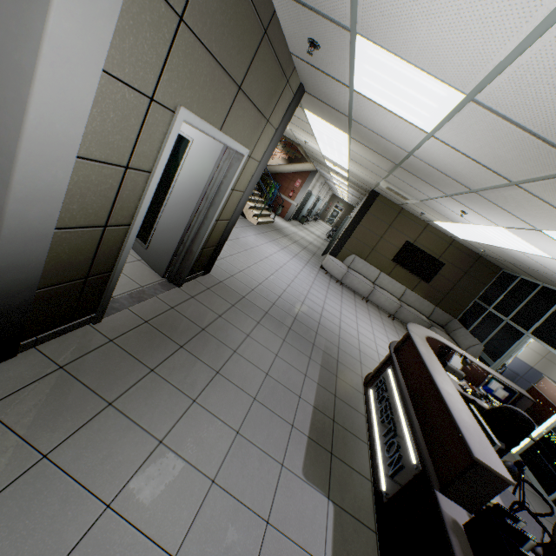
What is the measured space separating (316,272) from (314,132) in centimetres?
452

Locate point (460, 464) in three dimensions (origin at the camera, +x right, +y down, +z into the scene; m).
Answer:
(1.42, 1.45, 2.17)

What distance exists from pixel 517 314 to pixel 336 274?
505 centimetres

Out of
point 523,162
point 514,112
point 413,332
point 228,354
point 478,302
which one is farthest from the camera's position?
point 478,302

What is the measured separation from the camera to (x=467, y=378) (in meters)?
5.13

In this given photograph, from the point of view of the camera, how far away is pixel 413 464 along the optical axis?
8.47ft

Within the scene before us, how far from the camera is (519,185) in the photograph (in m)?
2.88

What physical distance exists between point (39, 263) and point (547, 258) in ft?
22.7

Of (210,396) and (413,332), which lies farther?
(413,332)

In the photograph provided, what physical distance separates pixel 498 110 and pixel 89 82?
8.59 feet

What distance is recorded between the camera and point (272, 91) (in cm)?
328

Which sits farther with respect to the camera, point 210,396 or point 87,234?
point 210,396

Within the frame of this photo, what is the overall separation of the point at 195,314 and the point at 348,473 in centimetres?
258

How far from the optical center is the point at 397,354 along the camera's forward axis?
421 centimetres

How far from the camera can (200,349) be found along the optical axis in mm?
3264

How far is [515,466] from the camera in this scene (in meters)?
2.25

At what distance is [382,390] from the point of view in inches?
155

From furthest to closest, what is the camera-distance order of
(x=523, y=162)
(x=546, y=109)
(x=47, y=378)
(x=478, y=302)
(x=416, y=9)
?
(x=478, y=302)
(x=523, y=162)
(x=47, y=378)
(x=546, y=109)
(x=416, y=9)

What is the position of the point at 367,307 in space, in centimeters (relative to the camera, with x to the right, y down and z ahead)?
(293, 99, 914)

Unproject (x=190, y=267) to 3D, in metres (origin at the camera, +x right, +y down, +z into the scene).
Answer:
(-1.28, -0.16, 4.07)

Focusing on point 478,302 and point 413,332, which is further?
point 478,302

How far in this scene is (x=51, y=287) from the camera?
2.07m

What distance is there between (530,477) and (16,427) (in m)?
7.38
